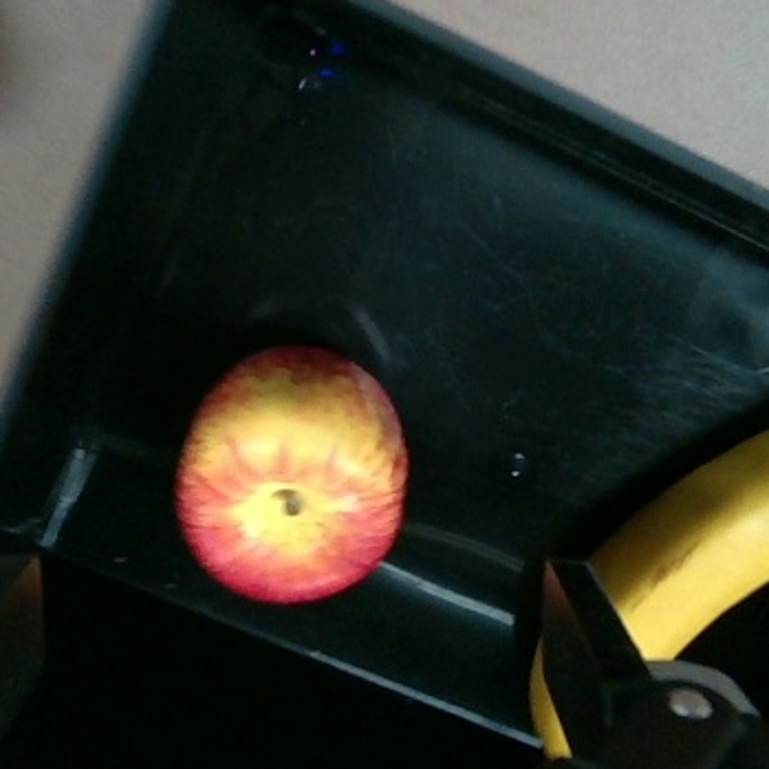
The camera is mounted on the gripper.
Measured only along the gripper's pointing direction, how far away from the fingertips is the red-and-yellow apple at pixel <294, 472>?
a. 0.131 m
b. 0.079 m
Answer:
b. 0.079 m
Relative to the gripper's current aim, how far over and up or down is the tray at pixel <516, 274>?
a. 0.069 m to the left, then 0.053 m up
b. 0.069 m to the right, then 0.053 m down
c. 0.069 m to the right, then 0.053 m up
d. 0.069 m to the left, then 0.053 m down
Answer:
c. 0.069 m to the right, then 0.053 m up
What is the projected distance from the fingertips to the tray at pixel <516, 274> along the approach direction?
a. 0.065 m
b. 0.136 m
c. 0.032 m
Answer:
b. 0.136 m
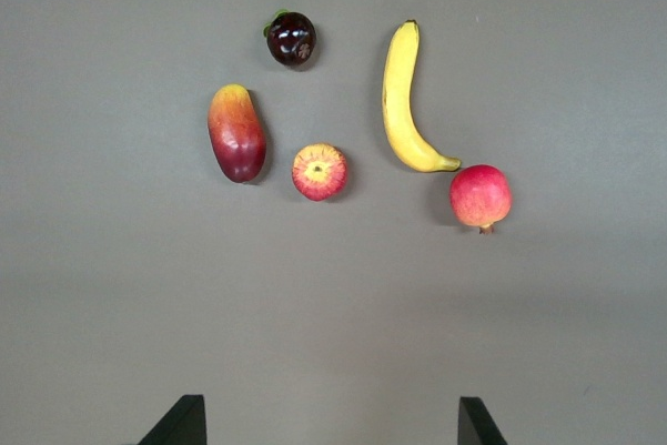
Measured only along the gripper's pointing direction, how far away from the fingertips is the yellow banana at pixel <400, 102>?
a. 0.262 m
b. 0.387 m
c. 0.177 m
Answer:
b. 0.387 m
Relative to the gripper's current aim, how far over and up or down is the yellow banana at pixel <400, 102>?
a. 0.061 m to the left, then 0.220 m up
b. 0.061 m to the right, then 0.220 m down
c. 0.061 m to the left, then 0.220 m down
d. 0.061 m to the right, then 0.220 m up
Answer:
d. 0.061 m to the right, then 0.220 m up
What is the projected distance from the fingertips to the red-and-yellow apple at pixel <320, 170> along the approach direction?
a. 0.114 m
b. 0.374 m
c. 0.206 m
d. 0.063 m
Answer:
b. 0.374 m
